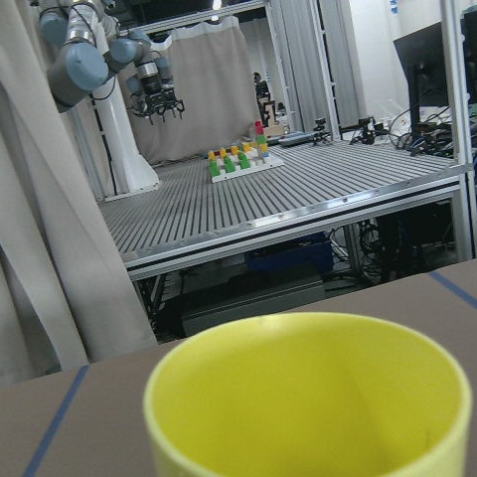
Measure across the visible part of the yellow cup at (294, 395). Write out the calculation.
Physical span ≈ 7.4 cm
Edges: (145, 395), (470, 395)
Apparent span = 470 - 145 = 325 px
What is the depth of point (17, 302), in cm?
100.8
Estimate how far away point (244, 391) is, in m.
0.142
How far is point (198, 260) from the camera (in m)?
1.087
